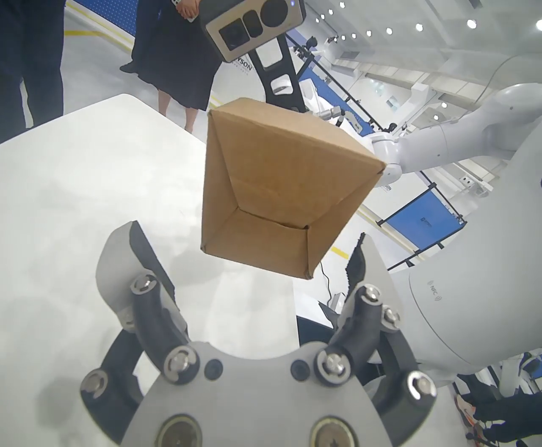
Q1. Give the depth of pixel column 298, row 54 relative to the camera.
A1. 2.264 m

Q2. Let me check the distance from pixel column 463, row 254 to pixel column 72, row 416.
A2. 0.571 m

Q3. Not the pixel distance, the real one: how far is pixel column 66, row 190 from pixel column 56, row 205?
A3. 0.034 m

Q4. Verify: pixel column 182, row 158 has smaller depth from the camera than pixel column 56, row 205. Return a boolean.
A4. false

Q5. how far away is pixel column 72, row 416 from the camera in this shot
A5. 0.166 m

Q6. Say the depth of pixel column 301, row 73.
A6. 2.317 m

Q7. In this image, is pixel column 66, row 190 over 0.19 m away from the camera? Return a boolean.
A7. true

